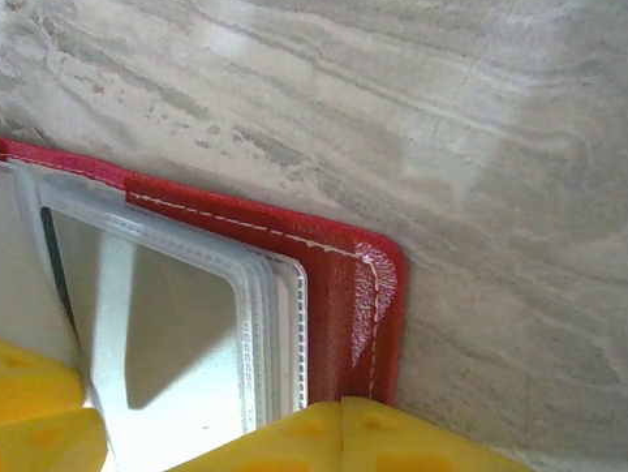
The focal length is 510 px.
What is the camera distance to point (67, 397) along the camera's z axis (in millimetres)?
125

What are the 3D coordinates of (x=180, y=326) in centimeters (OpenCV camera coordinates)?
(-2.6, 1.7, 9.9)

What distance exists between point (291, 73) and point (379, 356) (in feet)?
0.16

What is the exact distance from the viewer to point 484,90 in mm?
64

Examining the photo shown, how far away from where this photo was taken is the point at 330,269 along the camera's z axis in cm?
8.3

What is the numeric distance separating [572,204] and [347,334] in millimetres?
41

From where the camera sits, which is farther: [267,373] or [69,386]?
[69,386]

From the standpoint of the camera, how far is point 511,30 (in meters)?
0.06

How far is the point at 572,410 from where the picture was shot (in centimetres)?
7.3

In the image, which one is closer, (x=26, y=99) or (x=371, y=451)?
(x=371, y=451)

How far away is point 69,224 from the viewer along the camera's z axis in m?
0.11

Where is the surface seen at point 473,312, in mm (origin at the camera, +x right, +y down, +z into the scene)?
(24, 11, 76)

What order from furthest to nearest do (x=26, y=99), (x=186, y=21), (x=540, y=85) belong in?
1. (x=26, y=99)
2. (x=186, y=21)
3. (x=540, y=85)

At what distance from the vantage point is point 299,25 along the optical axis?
0.07 metres

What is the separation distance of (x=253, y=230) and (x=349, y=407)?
34mm

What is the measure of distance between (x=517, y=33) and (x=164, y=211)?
0.07 metres

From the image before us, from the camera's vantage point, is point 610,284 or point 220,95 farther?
point 220,95

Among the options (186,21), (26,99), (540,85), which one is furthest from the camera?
(26,99)

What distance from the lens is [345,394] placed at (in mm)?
91

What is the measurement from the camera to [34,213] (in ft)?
0.39

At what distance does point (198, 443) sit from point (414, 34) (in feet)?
0.30

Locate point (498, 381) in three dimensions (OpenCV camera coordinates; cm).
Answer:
(2.9, 2.3, 7.8)

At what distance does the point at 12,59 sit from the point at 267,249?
0.08m
